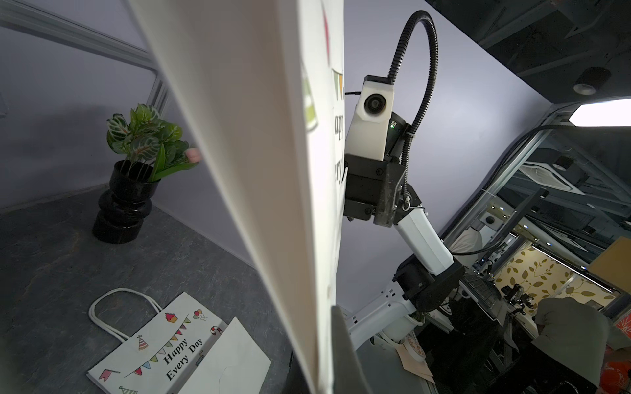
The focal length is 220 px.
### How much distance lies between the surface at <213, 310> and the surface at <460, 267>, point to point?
57.5 cm

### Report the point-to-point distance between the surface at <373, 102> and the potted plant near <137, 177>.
59.4 cm

